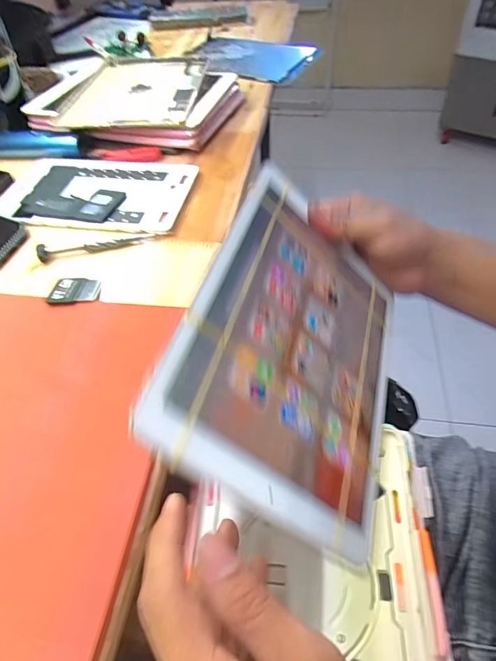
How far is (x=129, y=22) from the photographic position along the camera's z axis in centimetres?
72.9

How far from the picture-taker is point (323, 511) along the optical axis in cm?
22.8

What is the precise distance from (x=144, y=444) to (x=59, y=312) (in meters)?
0.198

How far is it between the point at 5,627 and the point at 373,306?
31.8cm

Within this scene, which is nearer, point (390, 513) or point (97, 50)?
point (390, 513)

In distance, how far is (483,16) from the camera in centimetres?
121.5

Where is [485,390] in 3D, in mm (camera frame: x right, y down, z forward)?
(593, 149, 1012)

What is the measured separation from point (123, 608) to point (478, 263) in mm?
354

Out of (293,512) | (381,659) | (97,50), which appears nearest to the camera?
(293,512)

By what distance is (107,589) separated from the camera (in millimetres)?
217

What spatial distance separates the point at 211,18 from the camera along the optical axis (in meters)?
0.691

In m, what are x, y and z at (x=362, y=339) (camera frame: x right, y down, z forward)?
(0.090, 0.007, 0.316)

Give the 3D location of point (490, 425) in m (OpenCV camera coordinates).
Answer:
(0.596, 0.233, 0.997)

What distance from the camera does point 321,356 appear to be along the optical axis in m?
0.277

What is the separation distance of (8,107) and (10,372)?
40.4cm

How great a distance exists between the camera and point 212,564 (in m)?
0.173

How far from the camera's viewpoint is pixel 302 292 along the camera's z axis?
0.287 meters

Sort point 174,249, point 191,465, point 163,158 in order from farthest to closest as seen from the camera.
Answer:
point 163,158 → point 174,249 → point 191,465

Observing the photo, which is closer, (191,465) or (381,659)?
(191,465)

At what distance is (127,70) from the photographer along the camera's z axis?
547mm

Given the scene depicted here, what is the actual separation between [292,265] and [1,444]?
0.230 meters

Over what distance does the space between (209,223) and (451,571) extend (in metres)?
0.380
